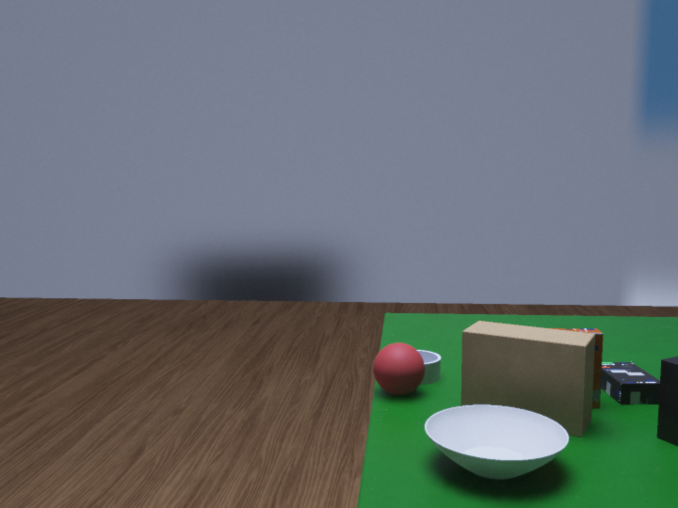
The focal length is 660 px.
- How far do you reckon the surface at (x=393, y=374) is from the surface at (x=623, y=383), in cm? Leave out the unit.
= 24.0
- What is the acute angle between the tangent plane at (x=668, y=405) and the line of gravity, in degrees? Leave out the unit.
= 0
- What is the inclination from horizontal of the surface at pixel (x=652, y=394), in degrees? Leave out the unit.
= 90
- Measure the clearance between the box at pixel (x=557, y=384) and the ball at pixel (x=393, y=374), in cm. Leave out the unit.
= 5.3
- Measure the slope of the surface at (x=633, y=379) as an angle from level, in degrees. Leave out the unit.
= 2
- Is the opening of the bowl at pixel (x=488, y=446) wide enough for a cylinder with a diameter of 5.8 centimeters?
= Yes.
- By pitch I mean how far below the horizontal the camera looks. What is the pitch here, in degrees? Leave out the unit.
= 7
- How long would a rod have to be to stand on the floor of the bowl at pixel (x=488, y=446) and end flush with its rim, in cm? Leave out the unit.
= 2.7
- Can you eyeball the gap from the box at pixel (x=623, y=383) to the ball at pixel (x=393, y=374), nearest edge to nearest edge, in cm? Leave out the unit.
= 20.0
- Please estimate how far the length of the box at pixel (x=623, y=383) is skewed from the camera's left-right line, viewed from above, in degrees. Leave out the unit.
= 90
